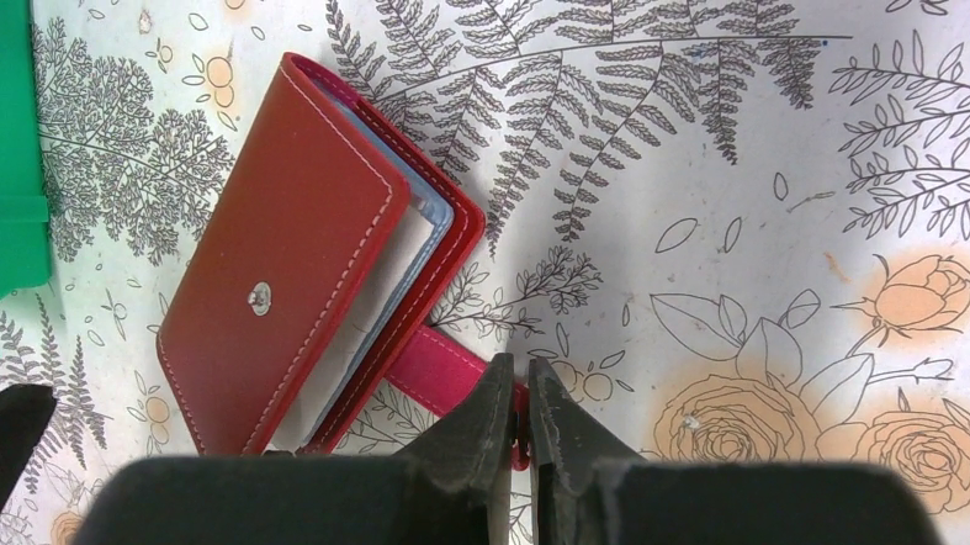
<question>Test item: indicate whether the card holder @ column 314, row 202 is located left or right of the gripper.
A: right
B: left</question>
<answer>B</answer>
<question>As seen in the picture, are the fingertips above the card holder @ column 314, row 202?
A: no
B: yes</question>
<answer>A</answer>
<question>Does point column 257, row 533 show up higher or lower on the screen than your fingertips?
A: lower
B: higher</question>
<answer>A</answer>
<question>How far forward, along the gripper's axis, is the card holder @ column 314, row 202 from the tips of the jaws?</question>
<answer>2.2 centimetres</answer>
